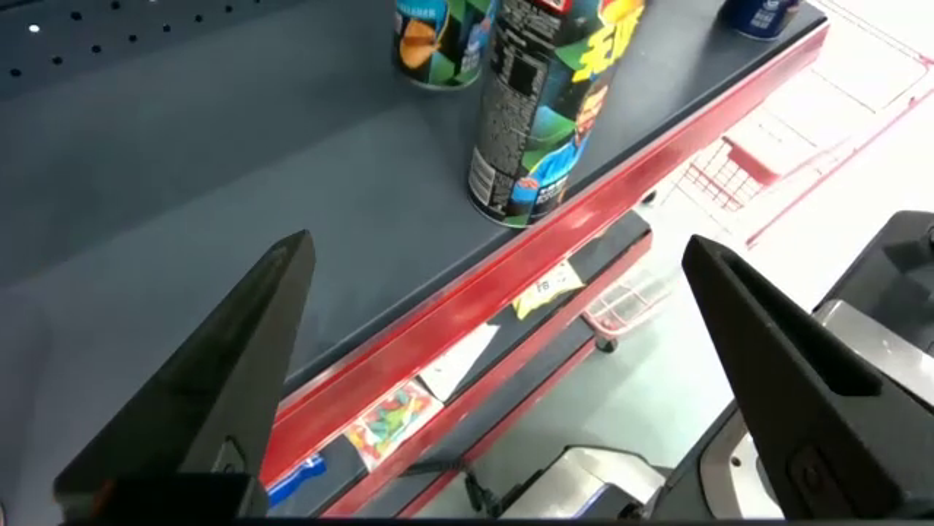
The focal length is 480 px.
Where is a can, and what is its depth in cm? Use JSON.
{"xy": [562, 38], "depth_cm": 21.2}
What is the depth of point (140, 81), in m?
0.342
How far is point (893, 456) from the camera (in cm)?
7.1
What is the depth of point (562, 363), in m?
1.149
